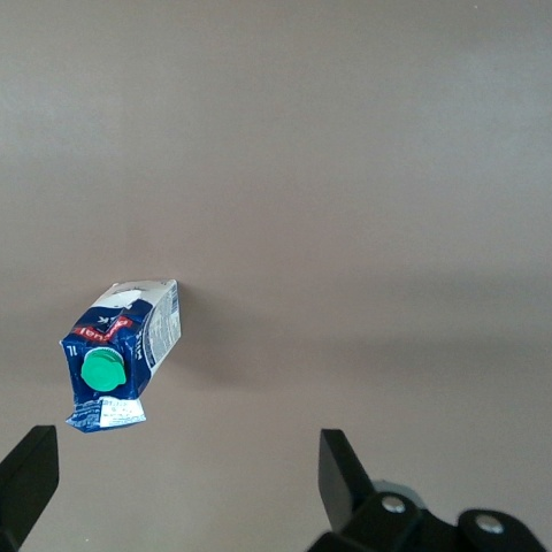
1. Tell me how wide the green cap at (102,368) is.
Around 35 mm, I'd say.
